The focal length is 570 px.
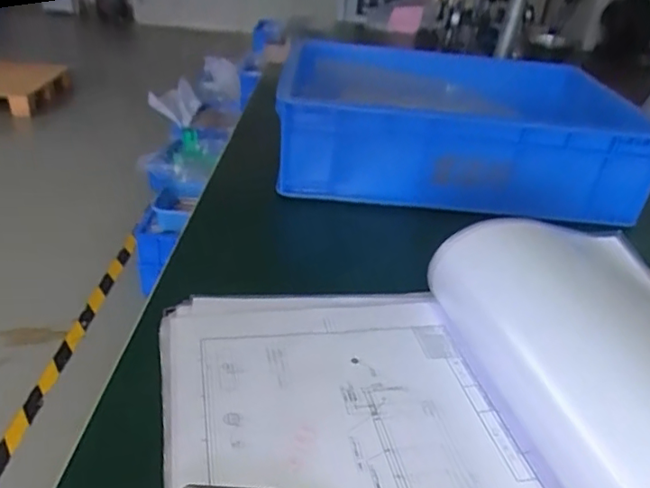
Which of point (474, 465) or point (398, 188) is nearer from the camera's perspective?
point (474, 465)

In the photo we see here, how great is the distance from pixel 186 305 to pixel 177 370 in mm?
65

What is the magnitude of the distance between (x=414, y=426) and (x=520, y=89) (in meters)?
0.571

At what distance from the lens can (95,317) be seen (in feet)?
4.563

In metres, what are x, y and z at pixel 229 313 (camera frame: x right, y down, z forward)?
(-0.069, 0.050, 0.413)

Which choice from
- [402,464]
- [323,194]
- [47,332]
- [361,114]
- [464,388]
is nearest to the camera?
[402,464]

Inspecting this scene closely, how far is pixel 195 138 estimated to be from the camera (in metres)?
1.726

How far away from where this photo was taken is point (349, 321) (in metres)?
0.423

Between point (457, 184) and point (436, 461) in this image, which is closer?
point (436, 461)

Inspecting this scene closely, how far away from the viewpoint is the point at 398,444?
0.336 metres

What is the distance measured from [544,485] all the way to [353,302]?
18.0 centimetres

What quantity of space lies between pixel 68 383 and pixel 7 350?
0.589 ft

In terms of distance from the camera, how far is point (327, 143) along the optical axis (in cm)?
57.9

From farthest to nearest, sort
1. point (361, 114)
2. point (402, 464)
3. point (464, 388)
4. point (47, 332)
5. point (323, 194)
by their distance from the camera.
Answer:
point (47, 332)
point (323, 194)
point (361, 114)
point (464, 388)
point (402, 464)

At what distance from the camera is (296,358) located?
0.386 meters

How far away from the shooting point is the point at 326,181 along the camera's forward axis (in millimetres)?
613

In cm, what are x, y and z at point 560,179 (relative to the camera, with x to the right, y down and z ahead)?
(24.2, -6.7, 59.3)

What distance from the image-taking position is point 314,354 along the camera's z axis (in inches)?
15.35

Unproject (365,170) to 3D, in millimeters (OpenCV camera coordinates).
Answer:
(41, -74, 586)

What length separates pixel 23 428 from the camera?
1137 mm

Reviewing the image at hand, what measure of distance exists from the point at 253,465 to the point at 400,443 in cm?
8.8

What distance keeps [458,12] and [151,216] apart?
806mm
